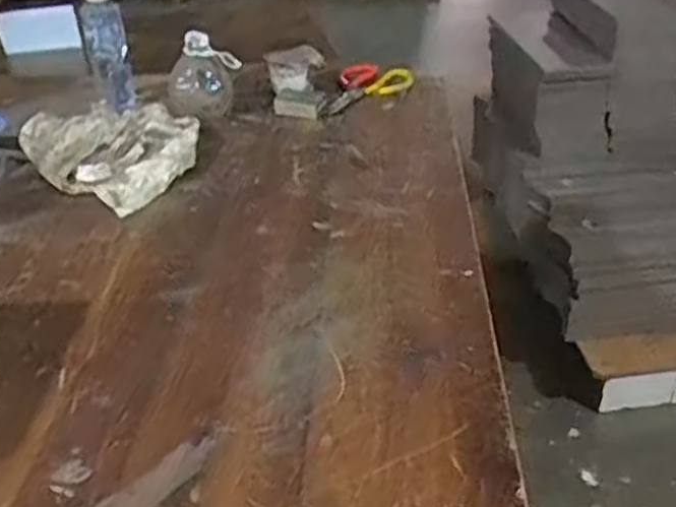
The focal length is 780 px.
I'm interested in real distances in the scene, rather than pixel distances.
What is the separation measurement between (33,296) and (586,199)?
1229 mm

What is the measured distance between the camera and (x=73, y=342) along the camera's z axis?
76.1 centimetres

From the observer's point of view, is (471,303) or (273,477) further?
(471,303)

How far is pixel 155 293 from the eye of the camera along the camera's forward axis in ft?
2.720

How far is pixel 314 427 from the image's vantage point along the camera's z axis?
655mm

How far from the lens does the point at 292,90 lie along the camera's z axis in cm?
122.9

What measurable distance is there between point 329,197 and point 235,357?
315 millimetres

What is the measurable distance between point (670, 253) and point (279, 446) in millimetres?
1208

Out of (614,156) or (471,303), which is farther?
(614,156)

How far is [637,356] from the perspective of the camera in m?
1.643

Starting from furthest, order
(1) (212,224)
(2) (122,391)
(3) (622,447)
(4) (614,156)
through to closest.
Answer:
(4) (614,156), (3) (622,447), (1) (212,224), (2) (122,391)

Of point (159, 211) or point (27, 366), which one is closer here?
point (27, 366)

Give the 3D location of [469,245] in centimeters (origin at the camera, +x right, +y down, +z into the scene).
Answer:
(15.1, -0.9, 89.8)

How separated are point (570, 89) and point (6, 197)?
112.1 cm

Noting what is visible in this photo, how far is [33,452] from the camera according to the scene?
654 millimetres

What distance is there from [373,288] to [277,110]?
46.8 cm

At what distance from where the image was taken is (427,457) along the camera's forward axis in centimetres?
62.4

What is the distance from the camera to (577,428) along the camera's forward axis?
5.428ft

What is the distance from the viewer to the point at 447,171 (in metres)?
0.999

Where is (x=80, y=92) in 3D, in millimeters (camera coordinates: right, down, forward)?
(-397, -249, 1253)

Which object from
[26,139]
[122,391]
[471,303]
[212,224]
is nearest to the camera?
[122,391]

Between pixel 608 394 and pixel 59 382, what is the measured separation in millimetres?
1279

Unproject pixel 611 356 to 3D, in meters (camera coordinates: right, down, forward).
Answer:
(0.596, 0.224, 1.673)
